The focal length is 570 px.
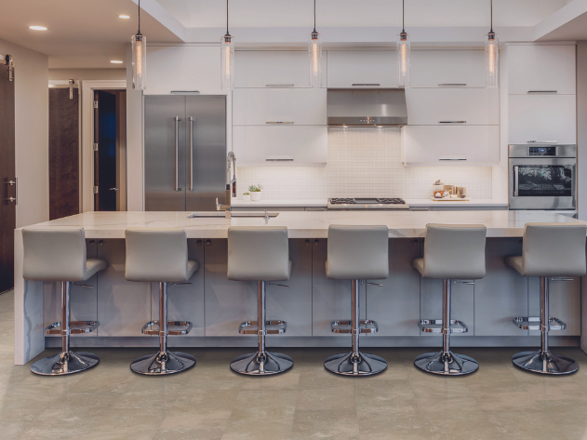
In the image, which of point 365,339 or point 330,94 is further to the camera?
point 330,94

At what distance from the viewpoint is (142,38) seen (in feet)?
11.3

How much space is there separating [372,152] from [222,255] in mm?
3243

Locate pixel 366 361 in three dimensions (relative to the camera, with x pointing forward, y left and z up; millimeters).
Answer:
(3639, -470, -914)

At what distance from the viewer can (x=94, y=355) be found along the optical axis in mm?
3883

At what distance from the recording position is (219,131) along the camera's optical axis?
616 cm

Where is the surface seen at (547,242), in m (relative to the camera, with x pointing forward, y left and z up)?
(3.39, -1.55, -0.14)

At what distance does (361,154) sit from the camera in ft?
21.8

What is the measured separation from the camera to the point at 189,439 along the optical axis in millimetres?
2687

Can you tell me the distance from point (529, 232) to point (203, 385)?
2.17m

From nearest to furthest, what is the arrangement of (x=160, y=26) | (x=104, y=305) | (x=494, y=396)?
(x=494, y=396) < (x=104, y=305) < (x=160, y=26)

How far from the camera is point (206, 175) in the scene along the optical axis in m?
6.17

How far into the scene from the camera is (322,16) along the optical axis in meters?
6.25

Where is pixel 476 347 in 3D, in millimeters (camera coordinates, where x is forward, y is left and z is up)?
(4026, -1321, -918)

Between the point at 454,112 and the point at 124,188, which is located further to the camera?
the point at 124,188

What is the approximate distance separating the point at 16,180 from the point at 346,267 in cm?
431

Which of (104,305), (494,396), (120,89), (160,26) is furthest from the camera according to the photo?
(120,89)

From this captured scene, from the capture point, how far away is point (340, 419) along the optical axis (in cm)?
289

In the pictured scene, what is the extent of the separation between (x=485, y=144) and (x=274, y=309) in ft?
11.4

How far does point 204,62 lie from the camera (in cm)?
609

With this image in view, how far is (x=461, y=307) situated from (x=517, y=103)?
297 centimetres

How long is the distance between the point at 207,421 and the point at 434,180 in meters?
4.59

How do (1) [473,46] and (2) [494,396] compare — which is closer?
(2) [494,396]
